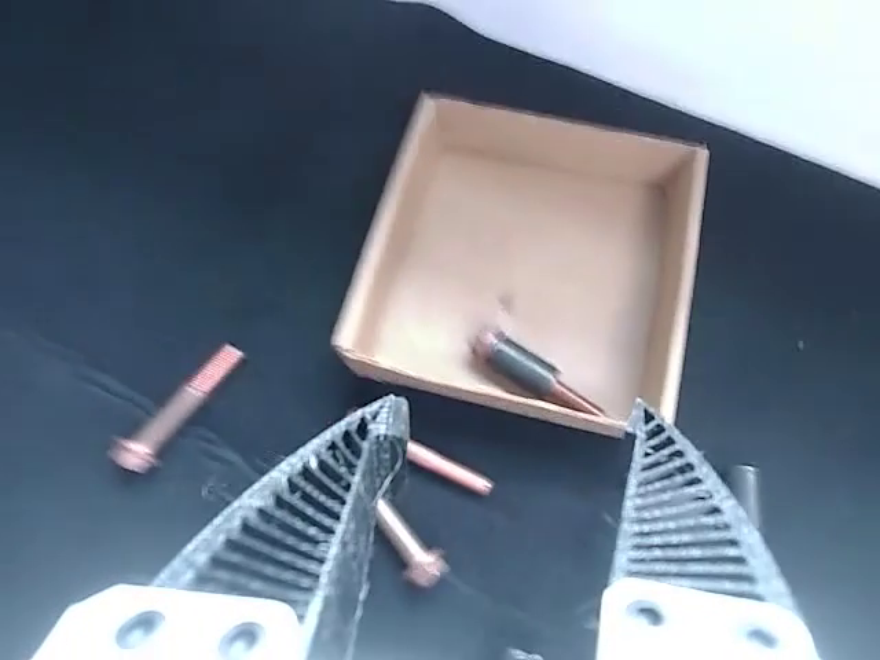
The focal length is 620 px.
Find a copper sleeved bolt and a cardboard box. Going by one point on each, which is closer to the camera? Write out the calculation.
Copper sleeved bolt: pixel (135, 454), depth ~ 31.9 cm
Cardboard box: pixel (564, 220), depth ~ 36.7 cm
Comparison: 31.9 < 36.7
Closer to the camera: copper sleeved bolt
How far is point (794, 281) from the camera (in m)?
0.346
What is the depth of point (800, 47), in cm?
32.5
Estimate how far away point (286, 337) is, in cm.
35.9
